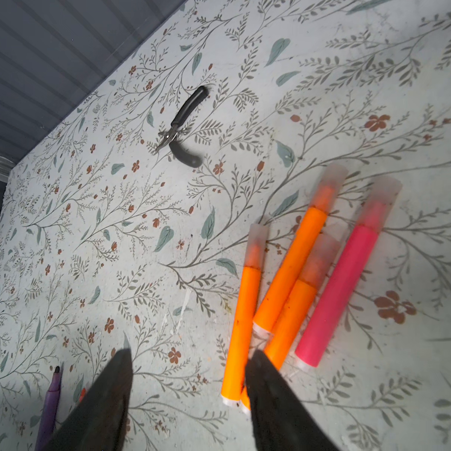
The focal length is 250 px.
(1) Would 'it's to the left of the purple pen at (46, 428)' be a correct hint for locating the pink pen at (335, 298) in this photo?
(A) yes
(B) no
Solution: B
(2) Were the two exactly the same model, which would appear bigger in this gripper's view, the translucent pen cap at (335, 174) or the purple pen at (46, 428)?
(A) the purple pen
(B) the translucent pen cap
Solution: B
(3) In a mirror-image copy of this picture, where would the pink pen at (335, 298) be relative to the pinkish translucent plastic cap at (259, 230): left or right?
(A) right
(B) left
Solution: B
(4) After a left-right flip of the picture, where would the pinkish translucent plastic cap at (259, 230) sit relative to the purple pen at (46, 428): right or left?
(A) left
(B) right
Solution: A
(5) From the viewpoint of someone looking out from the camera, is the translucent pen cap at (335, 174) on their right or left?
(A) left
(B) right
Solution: B
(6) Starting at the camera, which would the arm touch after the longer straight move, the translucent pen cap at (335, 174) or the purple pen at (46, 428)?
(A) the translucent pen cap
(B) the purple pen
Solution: B
